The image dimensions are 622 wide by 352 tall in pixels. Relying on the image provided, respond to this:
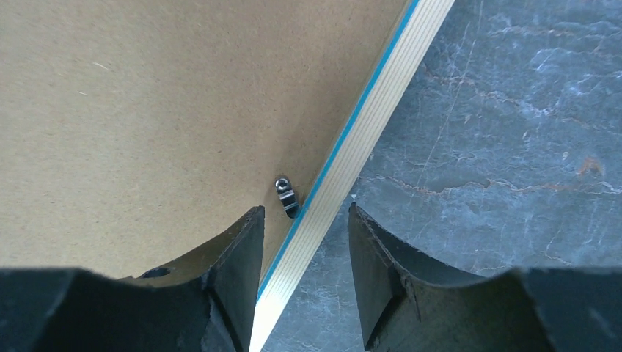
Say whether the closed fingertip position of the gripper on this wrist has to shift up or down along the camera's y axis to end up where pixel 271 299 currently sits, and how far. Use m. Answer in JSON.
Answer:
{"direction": "down", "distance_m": 0.049}

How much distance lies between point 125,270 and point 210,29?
131mm

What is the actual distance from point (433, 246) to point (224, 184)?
0.427 ft

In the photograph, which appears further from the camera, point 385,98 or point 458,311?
point 385,98

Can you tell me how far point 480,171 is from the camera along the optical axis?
7.28 inches

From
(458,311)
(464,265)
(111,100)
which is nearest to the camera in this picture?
(458,311)

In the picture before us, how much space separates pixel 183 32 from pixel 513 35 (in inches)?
6.55

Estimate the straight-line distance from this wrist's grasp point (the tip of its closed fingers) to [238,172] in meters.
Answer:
0.042

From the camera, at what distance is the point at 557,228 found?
20.5 cm

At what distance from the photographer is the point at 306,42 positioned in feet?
0.497

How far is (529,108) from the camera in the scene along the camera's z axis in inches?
7.02

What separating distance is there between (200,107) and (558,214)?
0.226 metres

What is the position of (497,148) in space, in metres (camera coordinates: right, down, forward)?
(0.109, -0.017, 0.182)

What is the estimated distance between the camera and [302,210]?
6.60 inches

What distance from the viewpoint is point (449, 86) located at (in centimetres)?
16.8

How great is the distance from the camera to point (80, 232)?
160 millimetres

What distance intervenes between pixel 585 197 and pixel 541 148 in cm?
5.2

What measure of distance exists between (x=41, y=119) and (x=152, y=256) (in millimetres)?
82

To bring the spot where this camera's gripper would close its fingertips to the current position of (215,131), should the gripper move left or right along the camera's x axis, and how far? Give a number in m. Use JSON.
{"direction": "left", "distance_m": 0.045}

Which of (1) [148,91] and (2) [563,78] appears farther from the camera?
(2) [563,78]

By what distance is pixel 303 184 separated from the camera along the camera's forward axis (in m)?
0.170

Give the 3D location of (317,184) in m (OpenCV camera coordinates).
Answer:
(0.004, 0.004, 0.165)

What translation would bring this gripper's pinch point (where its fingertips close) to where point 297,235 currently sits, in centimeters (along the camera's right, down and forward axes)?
(-0.5, 1.3, 1.5)

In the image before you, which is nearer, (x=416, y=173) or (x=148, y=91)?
(x=148, y=91)

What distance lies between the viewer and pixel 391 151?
173 millimetres

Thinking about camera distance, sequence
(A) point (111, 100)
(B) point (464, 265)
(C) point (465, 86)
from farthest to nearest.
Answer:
(B) point (464, 265) → (C) point (465, 86) → (A) point (111, 100)

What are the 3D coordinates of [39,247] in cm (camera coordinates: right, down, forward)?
(-13.6, 3.5, 15.8)
